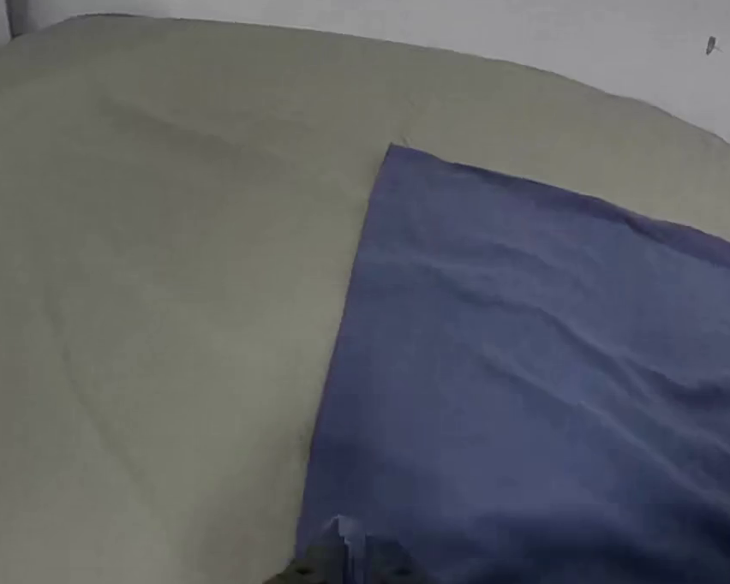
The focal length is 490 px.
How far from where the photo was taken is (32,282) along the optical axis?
282 mm

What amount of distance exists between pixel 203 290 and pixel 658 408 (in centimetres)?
29.7

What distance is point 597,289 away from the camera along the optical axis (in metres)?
0.337

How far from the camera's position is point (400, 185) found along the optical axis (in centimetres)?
39.9

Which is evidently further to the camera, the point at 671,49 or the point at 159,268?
the point at 671,49

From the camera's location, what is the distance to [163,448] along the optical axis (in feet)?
0.708

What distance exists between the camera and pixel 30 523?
0.574ft

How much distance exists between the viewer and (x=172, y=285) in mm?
294

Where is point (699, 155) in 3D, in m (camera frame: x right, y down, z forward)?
(0.578, -0.251, 0.701)

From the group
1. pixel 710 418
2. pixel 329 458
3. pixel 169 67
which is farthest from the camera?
pixel 169 67

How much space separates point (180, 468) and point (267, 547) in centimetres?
5.7

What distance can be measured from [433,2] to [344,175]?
68.7 centimetres

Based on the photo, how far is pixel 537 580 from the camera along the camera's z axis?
0.616 ft

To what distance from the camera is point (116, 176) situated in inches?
14.89

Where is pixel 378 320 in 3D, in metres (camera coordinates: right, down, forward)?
(0.008, 0.017, 0.290)

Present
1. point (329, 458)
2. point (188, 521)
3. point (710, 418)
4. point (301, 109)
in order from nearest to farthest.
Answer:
point (188, 521) < point (329, 458) < point (710, 418) < point (301, 109)

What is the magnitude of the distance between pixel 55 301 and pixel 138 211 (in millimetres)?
102

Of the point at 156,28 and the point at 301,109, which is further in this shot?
the point at 156,28

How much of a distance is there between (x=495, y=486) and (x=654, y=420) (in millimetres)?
123

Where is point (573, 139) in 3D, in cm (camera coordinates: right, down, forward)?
(27.5, -20.8, 59.3)

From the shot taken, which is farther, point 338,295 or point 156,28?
point 156,28

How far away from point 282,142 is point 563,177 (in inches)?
11.56

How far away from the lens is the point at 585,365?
28.3 centimetres
